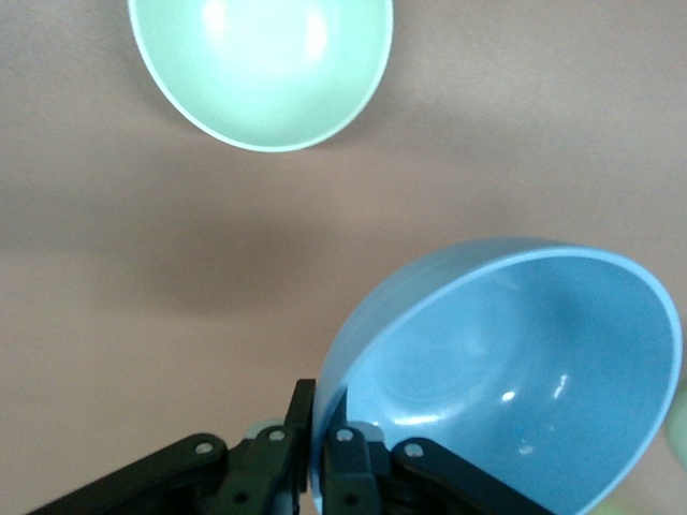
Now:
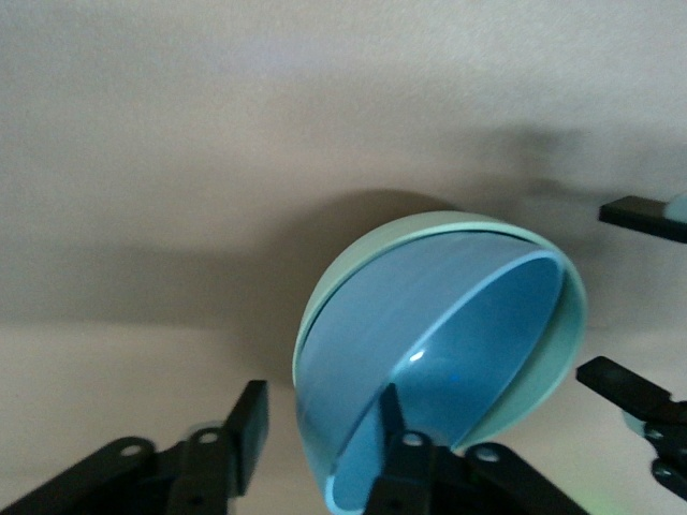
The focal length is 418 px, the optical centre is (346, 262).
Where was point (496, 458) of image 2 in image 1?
on the gripper
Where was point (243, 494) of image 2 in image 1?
on the gripper
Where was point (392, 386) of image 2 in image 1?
on the gripper
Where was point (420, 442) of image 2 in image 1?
on the gripper
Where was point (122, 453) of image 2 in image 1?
on the gripper
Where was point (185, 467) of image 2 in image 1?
on the gripper
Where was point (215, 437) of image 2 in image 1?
on the gripper
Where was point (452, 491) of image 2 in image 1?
on the gripper
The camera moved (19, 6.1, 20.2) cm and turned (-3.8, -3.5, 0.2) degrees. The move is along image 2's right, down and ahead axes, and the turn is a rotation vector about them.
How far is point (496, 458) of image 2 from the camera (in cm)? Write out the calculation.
Same point in image 1: it moves with the camera, so can't triangulate
Depth by eye: about 10.6 cm
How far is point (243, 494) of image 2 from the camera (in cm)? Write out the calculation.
Same point in image 1: it moves with the camera, so can't triangulate
Depth by eye: about 12.9 cm
